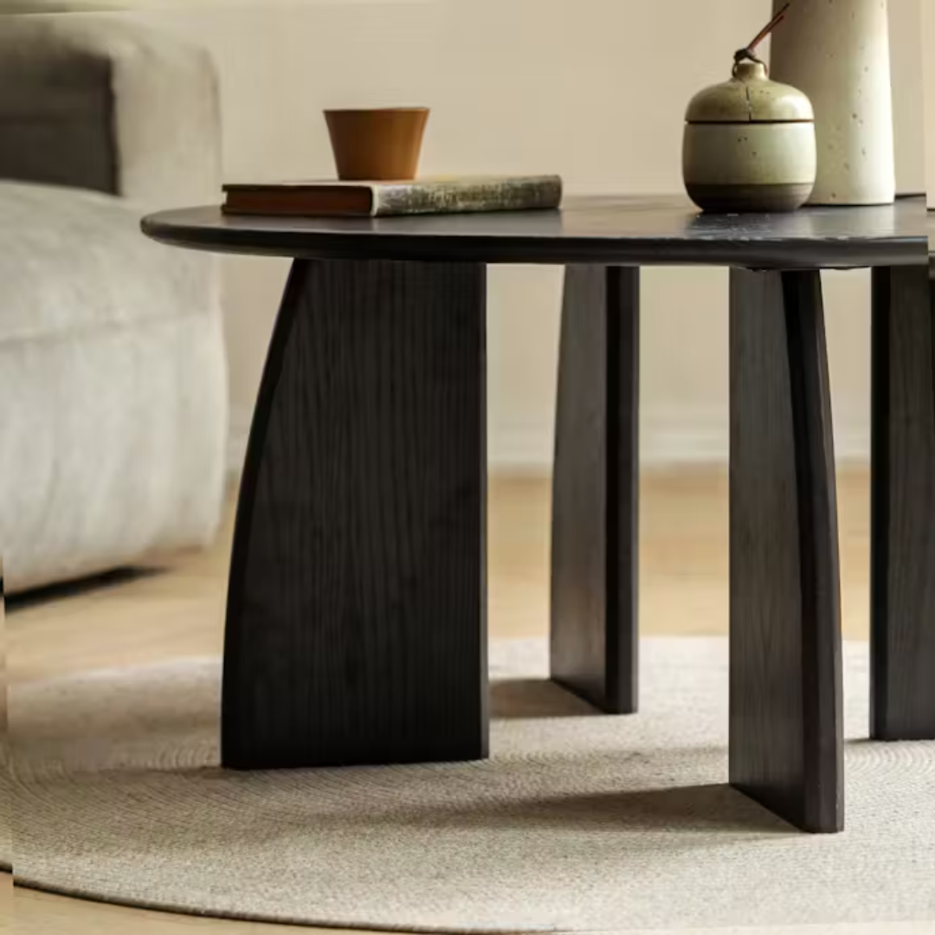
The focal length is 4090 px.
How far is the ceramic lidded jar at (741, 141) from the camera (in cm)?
279.3
